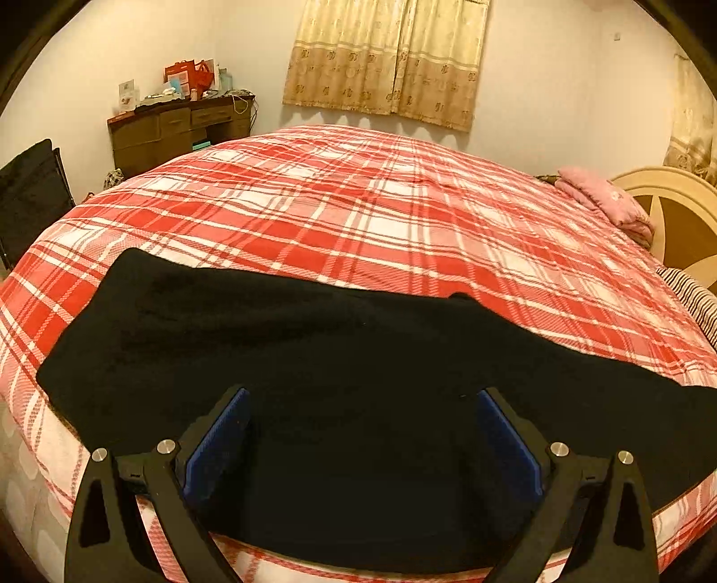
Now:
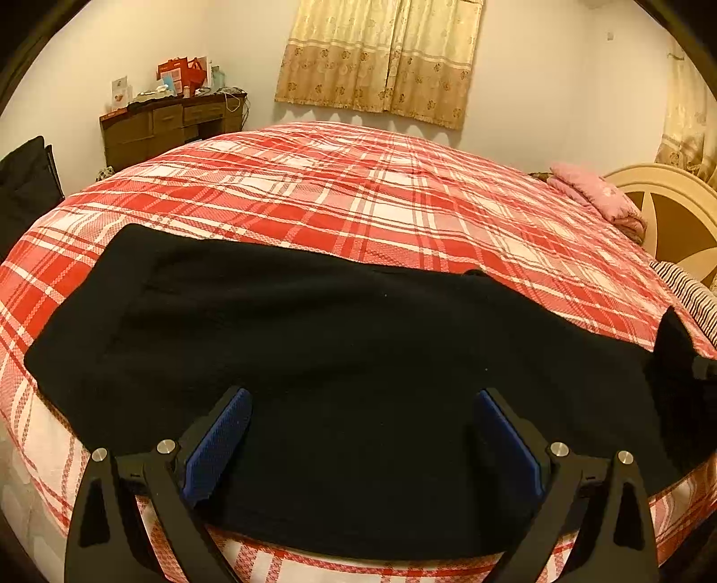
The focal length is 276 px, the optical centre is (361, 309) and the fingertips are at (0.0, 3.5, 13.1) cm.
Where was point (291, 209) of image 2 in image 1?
[286, 226]
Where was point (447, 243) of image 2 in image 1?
[439, 260]
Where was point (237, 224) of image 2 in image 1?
[232, 244]
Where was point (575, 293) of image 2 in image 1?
[571, 309]
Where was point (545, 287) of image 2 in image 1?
[539, 304]
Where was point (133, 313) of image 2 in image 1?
[134, 336]
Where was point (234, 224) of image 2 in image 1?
[229, 244]
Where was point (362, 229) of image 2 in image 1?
[355, 246]
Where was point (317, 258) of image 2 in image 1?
[303, 285]
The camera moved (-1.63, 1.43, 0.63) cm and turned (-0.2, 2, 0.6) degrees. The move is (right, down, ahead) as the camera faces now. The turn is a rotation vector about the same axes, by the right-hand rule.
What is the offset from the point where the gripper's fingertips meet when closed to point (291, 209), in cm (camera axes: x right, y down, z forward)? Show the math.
Same point in image 1: (286, 226)
Lens distortion: small
With the camera's turn undone = (286, 226) rotated by (0.2, -2, -0.6) degrees = (275, 225)
Parallax in x = 275 − 291 = -16 px
Pixels from centre = 275 − 361 = -86 px
Depth = (focal length × move right − pixels from centre × move ahead) / parallax = (276 × (-1.63) − (-86) × 0.63) / (-16) = (-449.88 − (-54.18)) / (-16) = -395.7 / (-16) = 24.7 cm
Right of the camera ≈ -6.8 cm
Down from the camera ≈ -9.6 cm
Offset = (right, down, depth) − fingertips = (-6.8, -9.6, 24.7) − (0.0, 3.5, 13.1) = (-6.8, -13.1, 11.6) cm
Between the fingers? no
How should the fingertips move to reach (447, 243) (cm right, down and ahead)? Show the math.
Same point in image 1: (439, 260)
Lens distortion: too large to triangulate
Depth by eye ≈ 24.7 cm
Right of the camera ≈ 8.1 cm
Down from the camera ≈ -6.3 cm
Offset = (right, down, depth) − fingertips = (8.1, -6.3, 24.7) − (0.0, 3.5, 13.1) = (8.1, -9.8, 11.6) cm
Between the fingers? no
